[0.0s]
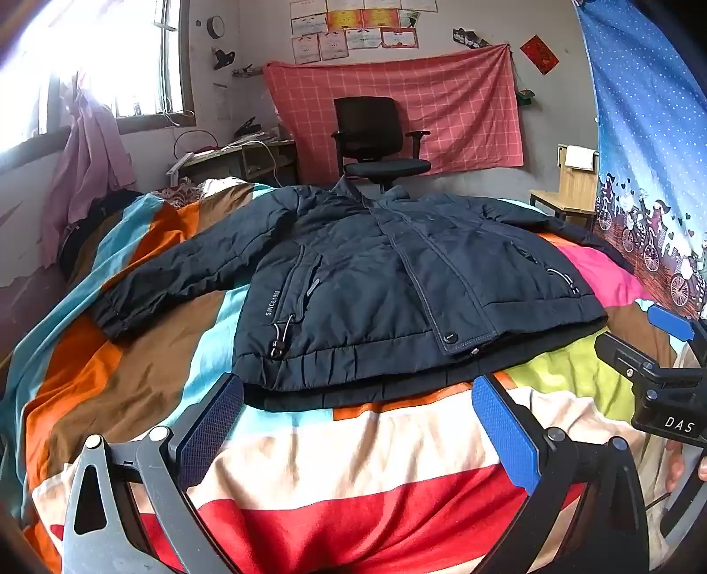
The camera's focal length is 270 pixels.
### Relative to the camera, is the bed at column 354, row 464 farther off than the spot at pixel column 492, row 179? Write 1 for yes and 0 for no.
0

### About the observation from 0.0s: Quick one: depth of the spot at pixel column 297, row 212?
23.0 inches.

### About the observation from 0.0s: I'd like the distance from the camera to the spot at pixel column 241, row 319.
12.6 inches.

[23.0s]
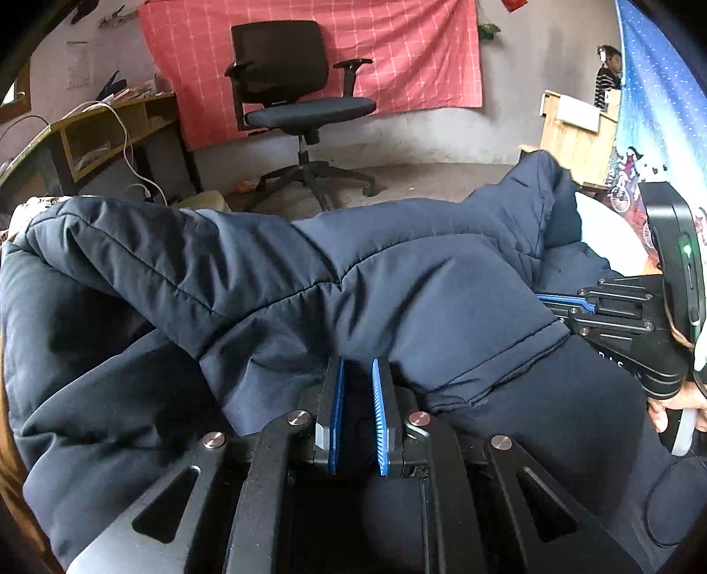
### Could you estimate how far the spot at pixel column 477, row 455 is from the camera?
2.4 inches.

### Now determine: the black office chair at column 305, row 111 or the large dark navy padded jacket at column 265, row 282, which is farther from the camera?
The black office chair.

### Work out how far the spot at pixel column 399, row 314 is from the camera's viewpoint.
4.9 inches.

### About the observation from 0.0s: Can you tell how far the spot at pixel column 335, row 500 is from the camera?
6.2 inches.

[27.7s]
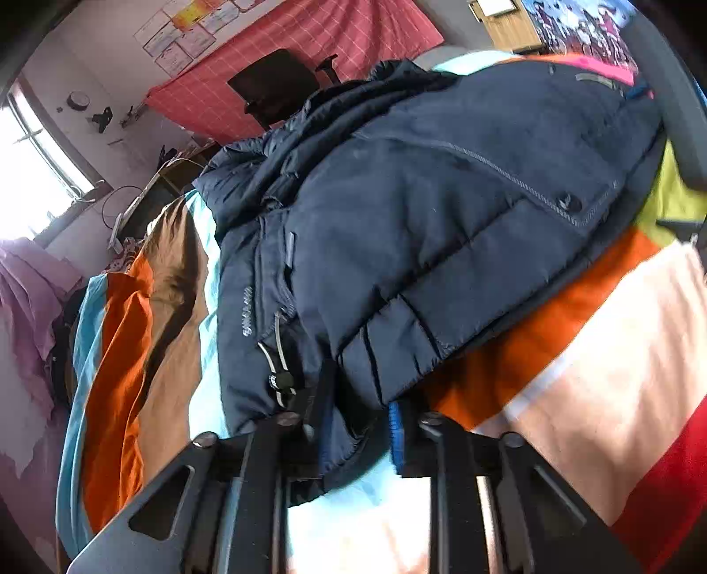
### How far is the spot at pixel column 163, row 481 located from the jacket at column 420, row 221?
5.5 inches.

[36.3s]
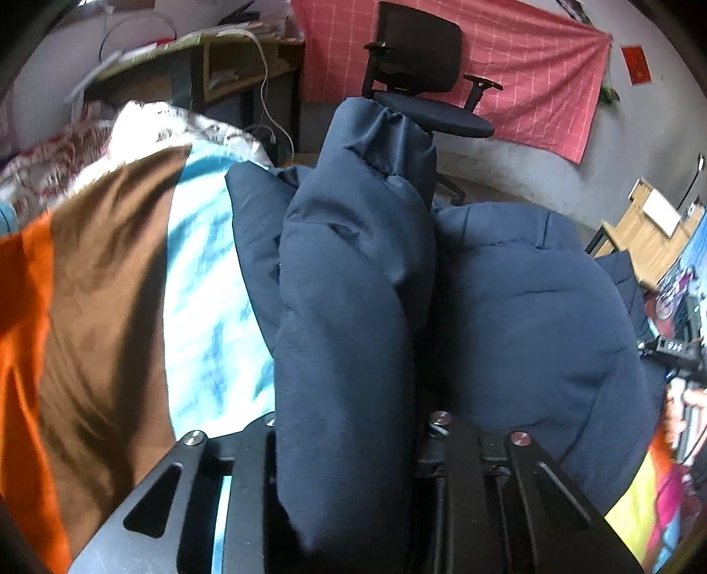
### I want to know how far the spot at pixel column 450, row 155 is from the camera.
56.1 inches.

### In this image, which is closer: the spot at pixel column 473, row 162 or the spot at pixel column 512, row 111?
The spot at pixel column 512, row 111.

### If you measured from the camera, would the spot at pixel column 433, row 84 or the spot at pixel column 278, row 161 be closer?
The spot at pixel column 278, row 161.

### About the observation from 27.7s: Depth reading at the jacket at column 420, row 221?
4.8 inches.

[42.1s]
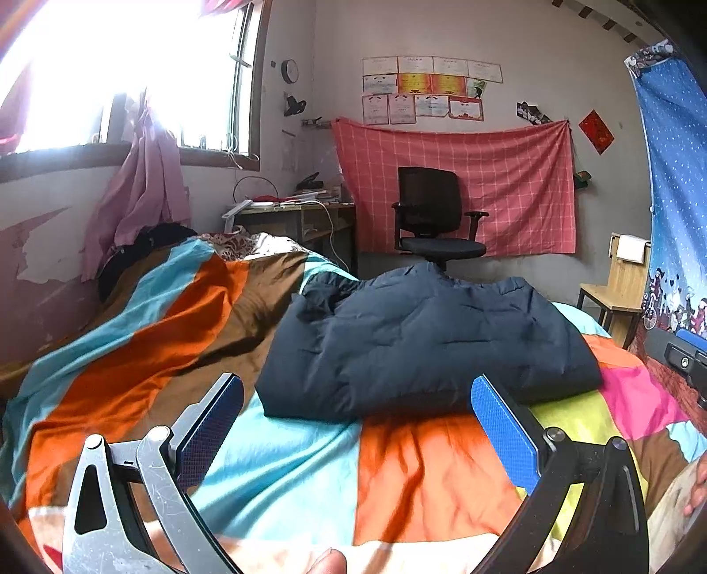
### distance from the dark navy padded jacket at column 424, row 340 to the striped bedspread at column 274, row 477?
9.5 inches.

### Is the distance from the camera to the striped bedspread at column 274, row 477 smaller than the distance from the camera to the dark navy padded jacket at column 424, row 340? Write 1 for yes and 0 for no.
1

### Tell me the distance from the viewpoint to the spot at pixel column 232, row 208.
43.0 inches.

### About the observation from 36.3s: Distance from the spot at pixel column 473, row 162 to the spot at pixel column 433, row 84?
24.6 inches.

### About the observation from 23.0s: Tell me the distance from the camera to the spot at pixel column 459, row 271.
5.0 inches.

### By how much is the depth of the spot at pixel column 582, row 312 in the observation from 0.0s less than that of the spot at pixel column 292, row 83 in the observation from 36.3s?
30.2 inches.

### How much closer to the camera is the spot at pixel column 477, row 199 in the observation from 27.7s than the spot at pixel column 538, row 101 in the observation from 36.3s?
34.6 inches.

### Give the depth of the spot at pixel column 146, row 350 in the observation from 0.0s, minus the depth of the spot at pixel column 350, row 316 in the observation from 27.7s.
6.7 inches.

